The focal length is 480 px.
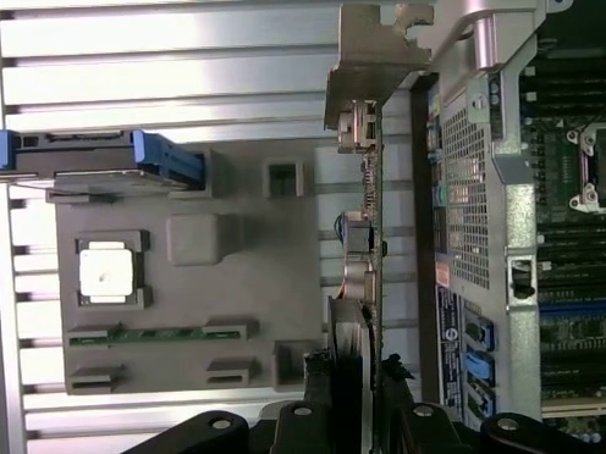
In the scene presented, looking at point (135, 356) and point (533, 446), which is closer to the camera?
point (533, 446)

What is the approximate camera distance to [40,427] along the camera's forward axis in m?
0.427

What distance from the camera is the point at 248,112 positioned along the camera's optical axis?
1.360ft

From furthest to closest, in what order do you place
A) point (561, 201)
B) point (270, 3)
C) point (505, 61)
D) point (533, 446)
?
1. point (270, 3)
2. point (561, 201)
3. point (505, 61)
4. point (533, 446)

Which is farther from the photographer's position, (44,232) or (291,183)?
(44,232)

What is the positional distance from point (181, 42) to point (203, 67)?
29mm

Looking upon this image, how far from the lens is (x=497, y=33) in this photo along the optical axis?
24.2 cm

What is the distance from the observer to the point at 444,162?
1.164 ft

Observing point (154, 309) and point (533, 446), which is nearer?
point (533, 446)

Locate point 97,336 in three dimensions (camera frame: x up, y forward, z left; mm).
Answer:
(-87, 389, 163)

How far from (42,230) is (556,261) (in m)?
0.435

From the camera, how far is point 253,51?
1.356 ft

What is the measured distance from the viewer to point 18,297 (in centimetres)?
42.6

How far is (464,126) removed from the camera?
0.301 m

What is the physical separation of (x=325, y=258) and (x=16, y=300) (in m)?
0.269

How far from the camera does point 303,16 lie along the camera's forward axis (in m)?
0.410

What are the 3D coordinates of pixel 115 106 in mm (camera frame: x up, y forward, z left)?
(104, 422, 161)

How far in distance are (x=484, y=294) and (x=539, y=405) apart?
6.6 cm

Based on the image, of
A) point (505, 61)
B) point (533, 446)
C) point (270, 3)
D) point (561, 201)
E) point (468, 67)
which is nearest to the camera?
point (533, 446)

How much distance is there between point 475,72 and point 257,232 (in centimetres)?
22.0

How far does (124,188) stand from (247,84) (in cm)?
14.0

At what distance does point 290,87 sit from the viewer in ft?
1.353

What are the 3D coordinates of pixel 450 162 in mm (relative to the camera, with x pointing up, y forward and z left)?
(46, 337, -105)
